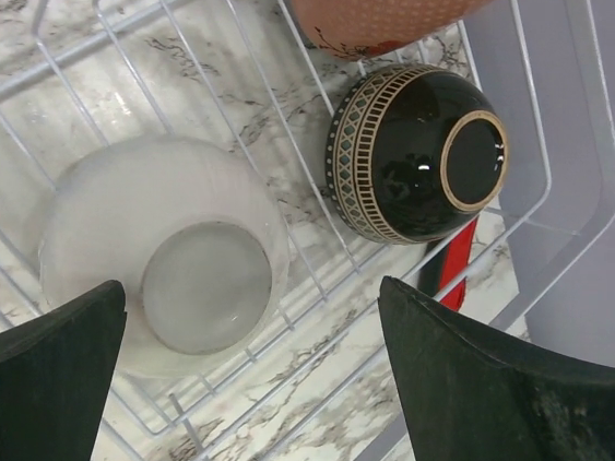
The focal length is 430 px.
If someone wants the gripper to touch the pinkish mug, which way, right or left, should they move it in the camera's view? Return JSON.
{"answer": "right"}
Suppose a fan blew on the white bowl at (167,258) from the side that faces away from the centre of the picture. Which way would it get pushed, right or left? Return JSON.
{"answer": "right"}
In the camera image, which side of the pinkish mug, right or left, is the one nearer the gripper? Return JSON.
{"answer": "left"}
